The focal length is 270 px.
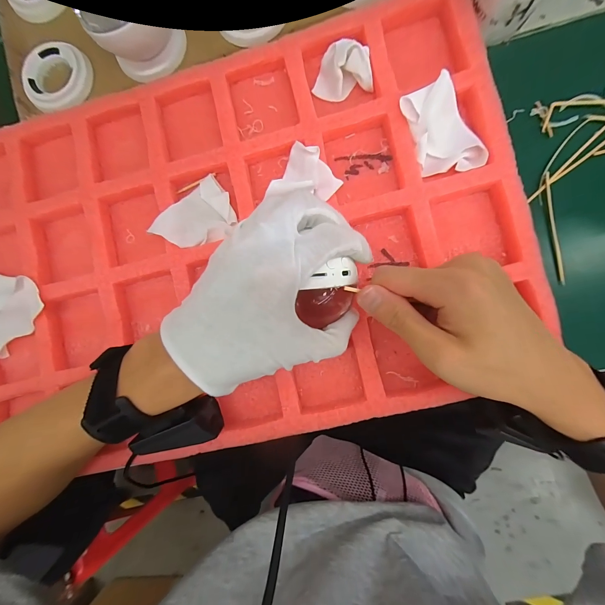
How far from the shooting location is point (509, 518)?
90.3 cm

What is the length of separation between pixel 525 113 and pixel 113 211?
37.7 centimetres

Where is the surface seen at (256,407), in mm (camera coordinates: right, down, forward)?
(-41, 92, 241)

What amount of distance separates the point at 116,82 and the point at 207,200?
26.1 cm

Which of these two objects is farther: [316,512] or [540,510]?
[540,510]

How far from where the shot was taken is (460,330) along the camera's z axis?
0.490 feet

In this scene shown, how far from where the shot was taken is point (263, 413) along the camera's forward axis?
23.9 centimetres

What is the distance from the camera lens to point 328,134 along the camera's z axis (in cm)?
23.3

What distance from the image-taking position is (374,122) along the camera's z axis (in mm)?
230

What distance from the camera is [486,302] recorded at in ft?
0.477

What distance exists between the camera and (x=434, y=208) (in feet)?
0.750

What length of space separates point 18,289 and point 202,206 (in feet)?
0.604

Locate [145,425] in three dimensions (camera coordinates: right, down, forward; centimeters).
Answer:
(-10.4, 8.2, 18.2)

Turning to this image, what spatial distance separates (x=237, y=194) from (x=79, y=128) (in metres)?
0.167

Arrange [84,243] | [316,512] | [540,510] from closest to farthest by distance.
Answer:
1. [84,243]
2. [316,512]
3. [540,510]

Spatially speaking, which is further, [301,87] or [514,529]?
[514,529]

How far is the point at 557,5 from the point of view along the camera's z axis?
0.795ft

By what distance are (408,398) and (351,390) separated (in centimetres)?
4.4

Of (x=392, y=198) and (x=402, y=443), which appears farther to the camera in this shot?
(x=402, y=443)

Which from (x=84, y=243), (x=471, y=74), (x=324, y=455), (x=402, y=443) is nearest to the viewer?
(x=471, y=74)

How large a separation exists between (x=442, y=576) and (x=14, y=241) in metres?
0.547

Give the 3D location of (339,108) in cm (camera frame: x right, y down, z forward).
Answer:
(3.2, -17.0, 24.0)

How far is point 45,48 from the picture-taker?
10.98 inches
